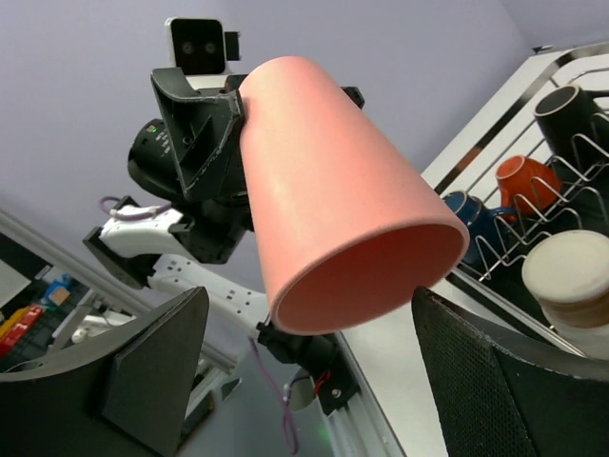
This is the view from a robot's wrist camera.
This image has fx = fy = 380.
### Which side of the frame should the arm head for if it wants to touch the blue cup at pixel (470, 209): right or left?
right

### If the image were flipped top to bottom before planning, on which side, right or left, would the orange cup at pixel (520, 175) appear?
right

### Should the camera pan left to bring the orange cup at pixel (520, 175) to the centre of the shot?
no

